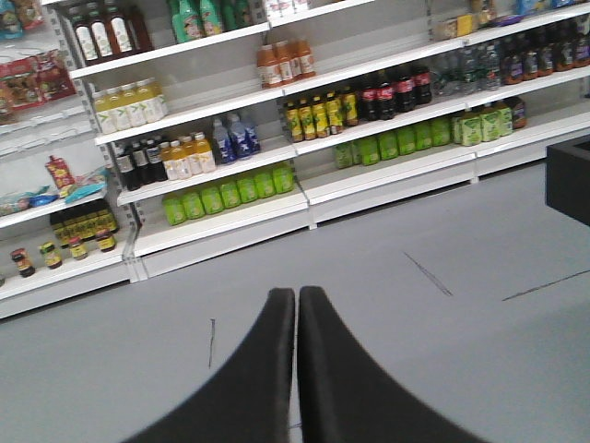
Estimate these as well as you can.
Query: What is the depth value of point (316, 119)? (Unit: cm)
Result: Around 230.2 cm.
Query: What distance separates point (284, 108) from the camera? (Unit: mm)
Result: Around 2396 mm.
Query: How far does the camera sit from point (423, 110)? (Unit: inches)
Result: Around 93.2 in.
